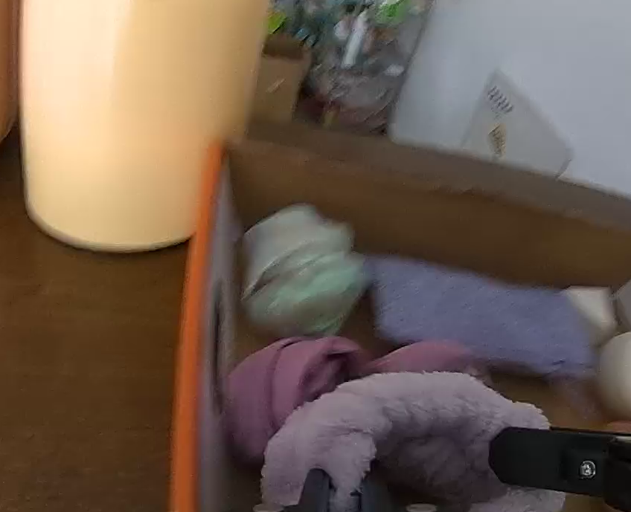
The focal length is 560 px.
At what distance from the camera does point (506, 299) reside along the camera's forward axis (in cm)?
30.0

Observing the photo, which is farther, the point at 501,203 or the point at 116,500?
the point at 501,203

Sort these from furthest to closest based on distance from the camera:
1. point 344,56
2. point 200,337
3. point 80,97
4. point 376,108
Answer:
point 376,108 > point 344,56 > point 80,97 > point 200,337

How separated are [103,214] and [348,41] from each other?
5.839 ft

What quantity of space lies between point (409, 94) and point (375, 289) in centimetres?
178.6

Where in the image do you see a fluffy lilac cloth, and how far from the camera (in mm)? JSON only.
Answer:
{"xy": [411, 423], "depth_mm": 154}

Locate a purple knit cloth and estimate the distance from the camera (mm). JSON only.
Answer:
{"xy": [478, 319], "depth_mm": 282}

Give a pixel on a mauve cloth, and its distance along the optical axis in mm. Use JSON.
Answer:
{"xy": [285, 386], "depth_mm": 204}

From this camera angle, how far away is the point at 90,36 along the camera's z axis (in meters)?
0.237

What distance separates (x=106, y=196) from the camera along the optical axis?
290 millimetres

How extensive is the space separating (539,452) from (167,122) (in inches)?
8.95

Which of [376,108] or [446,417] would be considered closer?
[446,417]

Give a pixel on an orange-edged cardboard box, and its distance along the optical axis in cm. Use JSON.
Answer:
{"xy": [196, 326], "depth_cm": 19.3}

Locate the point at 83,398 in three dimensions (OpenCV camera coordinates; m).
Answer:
(-0.109, 0.063, 0.237)

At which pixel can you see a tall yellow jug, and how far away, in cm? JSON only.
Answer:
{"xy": [143, 44], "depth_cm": 24.1}

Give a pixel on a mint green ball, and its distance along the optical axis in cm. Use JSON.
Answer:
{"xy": [300, 282], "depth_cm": 27.1}

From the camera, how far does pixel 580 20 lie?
3.553 ft

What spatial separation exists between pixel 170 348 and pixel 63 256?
0.305 ft

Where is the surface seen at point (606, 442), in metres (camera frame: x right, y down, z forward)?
(0.081, 0.050, 0.133)

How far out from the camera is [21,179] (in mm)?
344

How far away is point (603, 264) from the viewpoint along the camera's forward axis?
0.372 meters

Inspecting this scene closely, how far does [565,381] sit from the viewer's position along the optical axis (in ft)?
1.013

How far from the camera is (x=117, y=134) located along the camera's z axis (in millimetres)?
269
